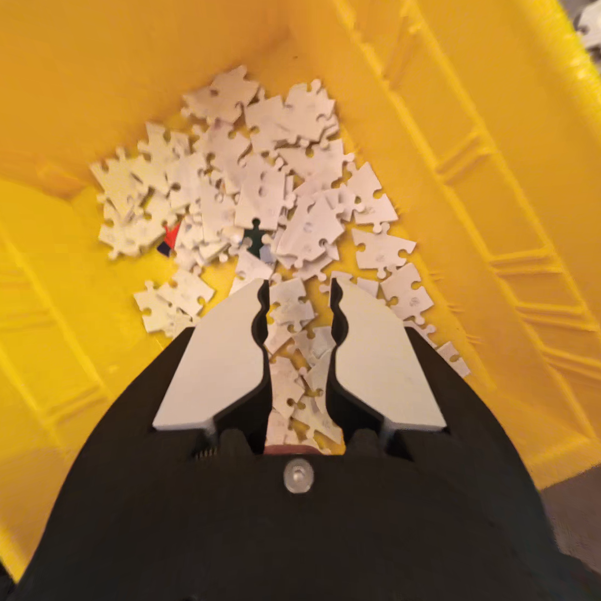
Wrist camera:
Q1. Which is nearer to the camera, would you say: the yellow bin at [487, 162] or pixel [500, 516]?
[A] the yellow bin at [487, 162]
[B] pixel [500, 516]
A1. B

Q2. How far from the yellow bin at [487, 162] is pixel [500, 516]?
[A] 20.9 centimeters
[B] 10.1 centimeters
A2. B

Q3. Which of pixel [36, 473] and pixel [454, 419] is at the front, depth-wise?
[A] pixel [36, 473]
[B] pixel [454, 419]
A3. B

Q4. Please tell me the depth of pixel [320, 289] as seen from the camera.
[A] 16.5 centimeters
[B] 4.1 centimeters
[C] 10.4 centimeters
[D] 6.5 centimeters
A4. A

Q5. Check which of pixel [185, 468] and pixel [492, 227] is farther from the camera.
[A] pixel [185, 468]
[B] pixel [492, 227]
A5. B

Q6. please estimate depth for pixel [208, 417]
[A] 6.3 centimeters
[B] 3.9 centimeters
A6. A

